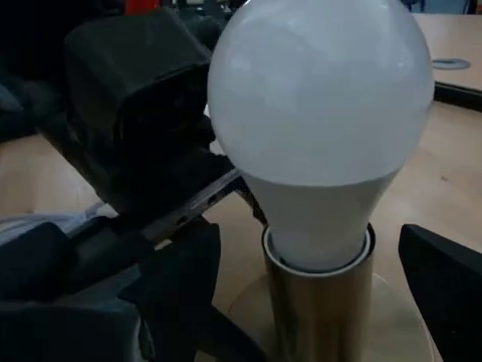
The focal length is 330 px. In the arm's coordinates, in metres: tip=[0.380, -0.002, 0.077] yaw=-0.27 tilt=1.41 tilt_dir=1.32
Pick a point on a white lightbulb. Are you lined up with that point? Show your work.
White lightbulb: pixel (320, 131)
Going straight down, the gripper lands: below the picture
Gap right in the picture ≈ 0.004 m
Gap up in the picture ≈ -0.020 m (measured in the arm's xy plane; from this camera angle, the point appears above the landing spot)
Picture right, in the arm's axes = (cos(yaw), sin(yaw)) = (cos(-0.27), sin(-0.27)) = (0.964, -0.267)
Picture up, in the arm's axes = (-sin(yaw), cos(yaw)) = (0.267, 0.964)
Move = gap right × picture right + gap up × picture up = 0.004 × (0.964, -0.267) + (-0.020) × (0.267, 0.964) = (-0.001, -0.020) m
New position = tip + move = (0.380, -0.002) + (-0.001, -0.020) = (0.379, -0.022) m
Distance to move = √((-0.001)² + (-0.020)²) = 0.02002 m
Lined up (within 0.02 m)? 0.02002 ≥ 0.02, so no
